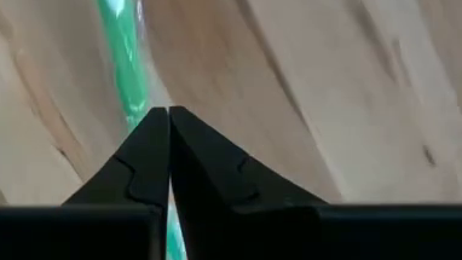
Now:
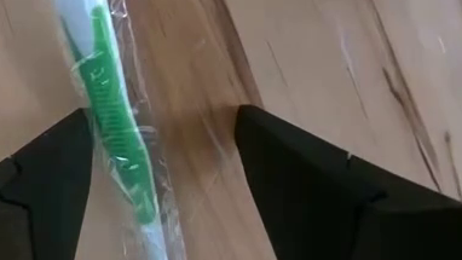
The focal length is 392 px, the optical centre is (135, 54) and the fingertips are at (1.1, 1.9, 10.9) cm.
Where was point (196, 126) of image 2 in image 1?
[219, 60]
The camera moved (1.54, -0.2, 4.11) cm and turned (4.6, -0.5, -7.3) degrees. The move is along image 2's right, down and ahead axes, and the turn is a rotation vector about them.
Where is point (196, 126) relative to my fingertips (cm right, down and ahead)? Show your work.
Same point in image 1: (219, 60)
Lens distortion: small
Without the rotation = (219, 60) rotated by (-4.6, 0.5, 7.3) degrees = (220, 102)
Disparity in x = 220 − 196 = 24 px
Pixels from centre = 220 − 135 = 85 px
Depth = (focal length × move right − pixels from centre × move ahead) / disparity = (392 × 1.54 − 85 × 4.11) / 24 = (603.68 − 349.35) / 24 = 254.33 / 24 = 10.6 cm
Right of the camera = (x − centre x) × depth / focal length = (196 − 135) × 10.6 / 392 = 1.6 cm
Down from the camera = (y − centre y) × depth / focal length = (126 − 54) × 10.6 / 392 = 1.9 cm
Offset = (right, down, depth) − fingertips = (1.6, 1.9, 10.6) − (1.1, 1.9, 10.9) = (0.5, 0.0, -0.3) cm
If I closed now, would that point be between the fingertips? yes
